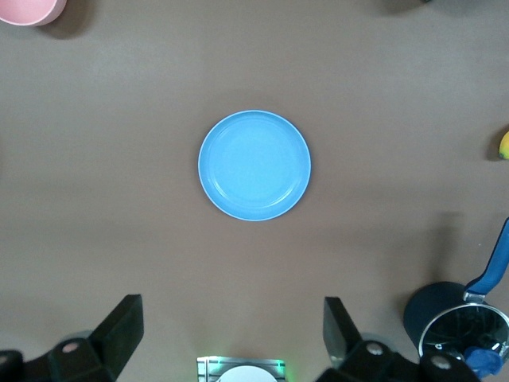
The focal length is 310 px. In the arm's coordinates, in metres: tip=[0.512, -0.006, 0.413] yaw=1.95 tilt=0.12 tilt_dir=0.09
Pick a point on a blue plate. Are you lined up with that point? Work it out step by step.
Blue plate: pixel (254, 165)
Spot straight below the gripper: (256, 172)
Error right in the picture ≈ -0.002 m
Error up in the picture ≈ 0.014 m
Picture right, in the arm's axes = (cos(yaw), sin(yaw)) = (cos(1.95), sin(1.95)) = (-0.370, 0.929)
Picture up, in the arm's axes = (-sin(yaw), cos(yaw)) = (-0.929, -0.370)
Move = error right × picture right + error up × picture up = -0.002 × (-0.370, 0.929) + 0.014 × (-0.929, -0.370) = (-0.012, -0.007) m
Goal = tip + move = (0.512, -0.006) + (-0.012, -0.007) = (0.500, -0.013) m
Distance to move = √((-0.012)² + (-0.007)²) = 0.014 m
Lined up (within 0.02 m)? 0.014 < 0.02, so yes
